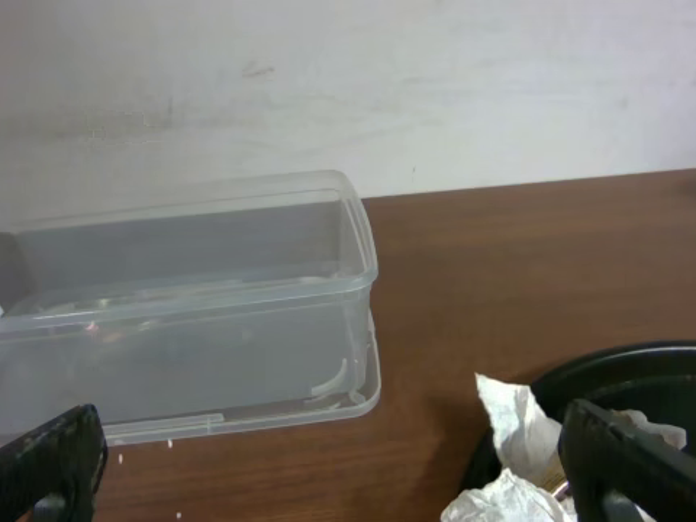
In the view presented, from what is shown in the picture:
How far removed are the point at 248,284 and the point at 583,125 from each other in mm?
472

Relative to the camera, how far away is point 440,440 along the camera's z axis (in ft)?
0.970

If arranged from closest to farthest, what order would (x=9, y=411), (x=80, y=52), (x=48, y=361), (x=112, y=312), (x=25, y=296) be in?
(x=112, y=312)
(x=48, y=361)
(x=9, y=411)
(x=25, y=296)
(x=80, y=52)

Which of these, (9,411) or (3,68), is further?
(3,68)

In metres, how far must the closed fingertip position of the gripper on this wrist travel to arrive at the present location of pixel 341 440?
0.219

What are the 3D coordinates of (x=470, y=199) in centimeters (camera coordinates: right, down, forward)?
(15.7, -7.9, 61.1)

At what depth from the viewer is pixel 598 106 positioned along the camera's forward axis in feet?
1.961

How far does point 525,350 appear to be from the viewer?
0.364m

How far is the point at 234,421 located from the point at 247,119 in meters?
0.383

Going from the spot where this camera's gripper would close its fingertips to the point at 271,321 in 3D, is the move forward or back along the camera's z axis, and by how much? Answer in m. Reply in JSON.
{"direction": "forward", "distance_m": 0.182}

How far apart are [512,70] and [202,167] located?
15.69 inches

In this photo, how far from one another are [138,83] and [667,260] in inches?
23.48

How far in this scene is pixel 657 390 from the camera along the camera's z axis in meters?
0.312

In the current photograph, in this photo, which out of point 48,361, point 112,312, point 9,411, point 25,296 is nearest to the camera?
point 112,312

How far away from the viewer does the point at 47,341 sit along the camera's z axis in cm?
26.7

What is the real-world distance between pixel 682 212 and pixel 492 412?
42.9 cm

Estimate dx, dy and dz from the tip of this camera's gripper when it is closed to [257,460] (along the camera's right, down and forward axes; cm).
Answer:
(-5.3, 8.9, 19.4)

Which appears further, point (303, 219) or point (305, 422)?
point (303, 219)

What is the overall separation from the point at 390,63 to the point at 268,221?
0.848ft

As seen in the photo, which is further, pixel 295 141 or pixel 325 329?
pixel 295 141

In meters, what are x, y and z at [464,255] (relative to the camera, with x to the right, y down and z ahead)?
(0.120, -0.005, 0.490)

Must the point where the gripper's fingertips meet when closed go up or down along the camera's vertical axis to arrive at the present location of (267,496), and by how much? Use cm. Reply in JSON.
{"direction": "down", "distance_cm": 10.1}

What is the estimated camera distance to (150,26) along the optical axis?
50.9 centimetres

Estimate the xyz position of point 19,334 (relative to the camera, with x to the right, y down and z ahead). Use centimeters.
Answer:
(-18.5, 4.1, 25.9)

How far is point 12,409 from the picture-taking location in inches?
11.82

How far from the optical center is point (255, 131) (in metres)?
0.578

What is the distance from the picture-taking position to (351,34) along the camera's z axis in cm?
53.2
